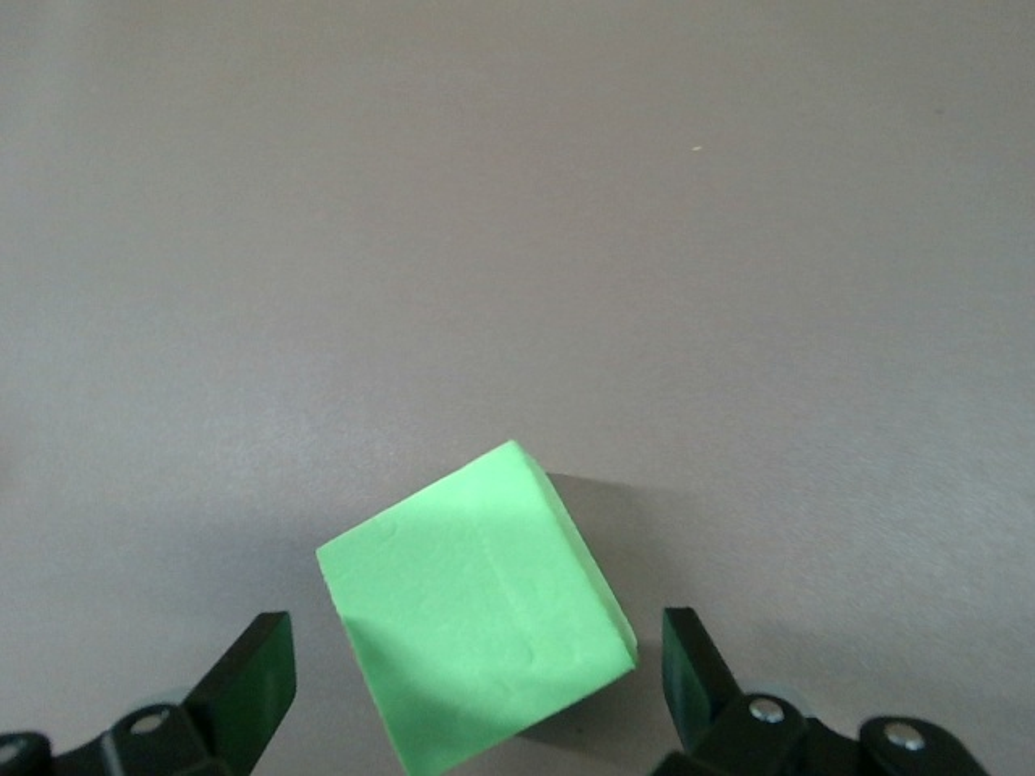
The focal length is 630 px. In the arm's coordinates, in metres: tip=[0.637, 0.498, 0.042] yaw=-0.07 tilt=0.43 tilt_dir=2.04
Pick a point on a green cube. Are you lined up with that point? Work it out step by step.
Green cube: at (473, 634)
Spot straight below the gripper: (480, 618)
Error right in the image ≈ 0.003 m
Error up in the image ≈ -0.002 m
Image right, in the arm's axes = (cos(yaw), sin(yaw)) = (cos(-0.07), sin(-0.07)) = (0.998, -0.070)
Image up, in the arm's axes = (-sin(yaw), cos(yaw)) = (0.070, 0.998)
Move = error right · image right + error up · image up = 0.003 · (0.998, -0.070) + (-0.002) · (0.070, 0.998) = (0.003, -0.002) m
New position = tip + move = (0.637, 0.498) + (0.003, -0.002) = (0.640, 0.496) m
Distance to move = √(0.003² + (-0.002)²) = 0.004 m
Lined up (within 0.02 m)? 0.004 < 0.02, so yes
